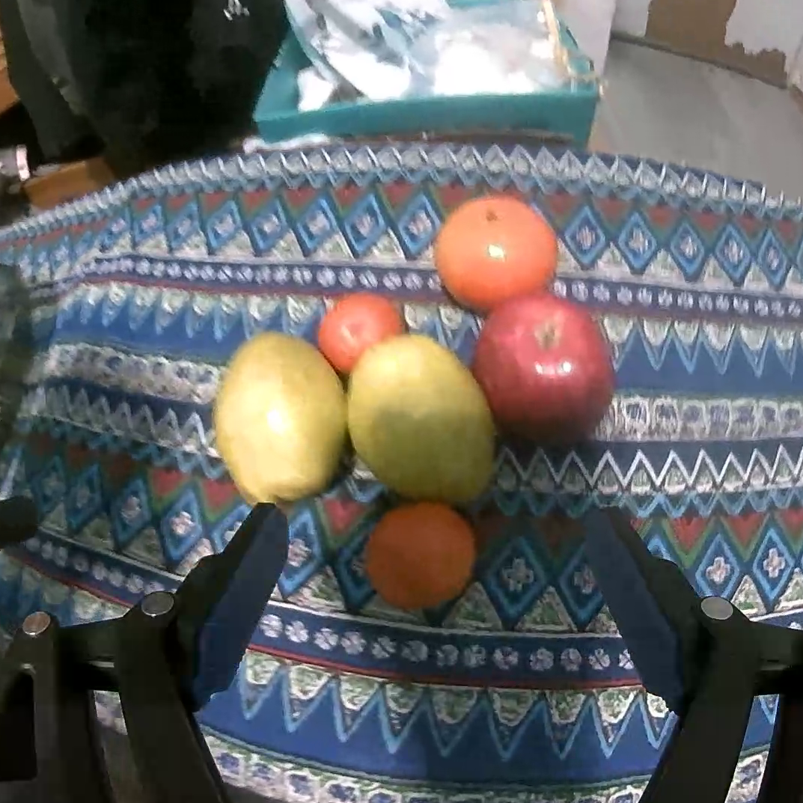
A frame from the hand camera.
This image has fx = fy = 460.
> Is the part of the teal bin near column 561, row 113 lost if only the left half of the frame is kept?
yes
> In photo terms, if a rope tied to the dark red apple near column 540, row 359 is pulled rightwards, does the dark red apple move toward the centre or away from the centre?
away from the centre
